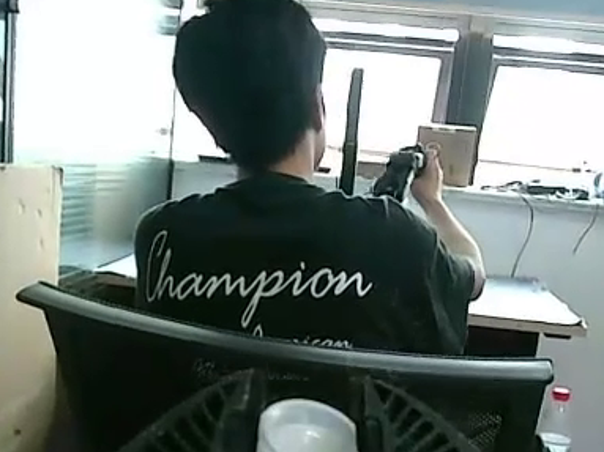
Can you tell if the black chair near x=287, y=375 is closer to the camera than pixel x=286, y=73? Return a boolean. True
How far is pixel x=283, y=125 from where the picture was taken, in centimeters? Approx. 92.8cm.
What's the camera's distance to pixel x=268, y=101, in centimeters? Approx. 91.7cm.
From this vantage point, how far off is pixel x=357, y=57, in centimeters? Approx. 234.5cm.
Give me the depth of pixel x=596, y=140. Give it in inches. Approx. 91.3in.
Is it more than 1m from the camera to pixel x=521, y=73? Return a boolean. True
